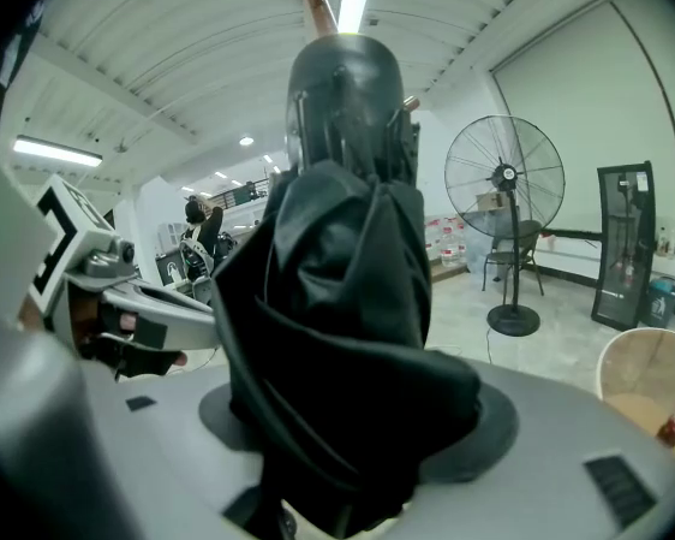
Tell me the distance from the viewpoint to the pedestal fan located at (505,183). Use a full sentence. Seen from the camera, the pedestal fan located at (505,183) lies at a depth of 78.5 cm.
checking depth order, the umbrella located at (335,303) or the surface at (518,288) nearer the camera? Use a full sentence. Out of the umbrella located at (335,303) and the surface at (518,288), closest to the camera is the umbrella located at (335,303).
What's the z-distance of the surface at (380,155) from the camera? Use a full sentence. The distance from the camera to the surface at (380,155) is 10.7 cm.
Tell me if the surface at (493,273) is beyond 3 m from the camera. no
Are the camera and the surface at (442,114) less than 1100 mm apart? no
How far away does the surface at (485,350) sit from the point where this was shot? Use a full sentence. The z-distance from the camera to the surface at (485,350) is 88.9 cm.
